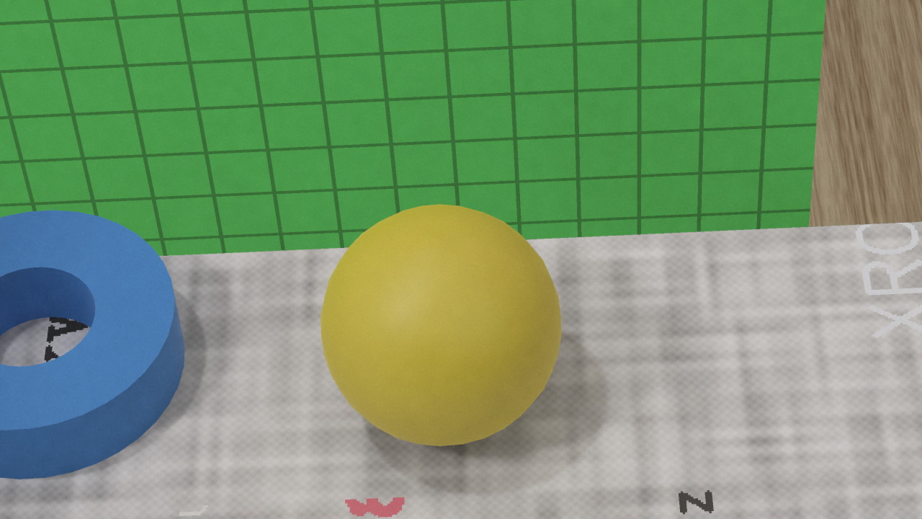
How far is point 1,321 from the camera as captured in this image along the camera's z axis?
629mm

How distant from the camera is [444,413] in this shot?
0.568 m

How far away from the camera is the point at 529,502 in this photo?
1.930ft

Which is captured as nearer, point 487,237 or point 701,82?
point 487,237

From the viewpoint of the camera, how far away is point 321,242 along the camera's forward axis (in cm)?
116.1

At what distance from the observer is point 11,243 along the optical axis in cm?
62.7

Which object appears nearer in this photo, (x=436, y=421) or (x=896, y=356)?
(x=436, y=421)

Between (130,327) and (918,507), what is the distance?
193 mm

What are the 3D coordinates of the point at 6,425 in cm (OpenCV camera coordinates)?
(-10.7, 3.9, 58.7)

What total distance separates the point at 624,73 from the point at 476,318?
1.755ft

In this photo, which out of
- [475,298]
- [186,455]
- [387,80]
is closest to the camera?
[475,298]

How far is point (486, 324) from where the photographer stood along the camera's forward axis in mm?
562

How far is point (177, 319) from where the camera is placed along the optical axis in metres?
0.615

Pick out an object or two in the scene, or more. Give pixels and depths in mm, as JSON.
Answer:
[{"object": "ball", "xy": [441, 325], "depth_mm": 560}]

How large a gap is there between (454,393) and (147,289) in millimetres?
93

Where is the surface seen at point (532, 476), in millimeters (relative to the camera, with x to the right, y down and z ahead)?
(17, 52, 593)

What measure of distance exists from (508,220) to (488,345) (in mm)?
590

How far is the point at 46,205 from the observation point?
1140 mm
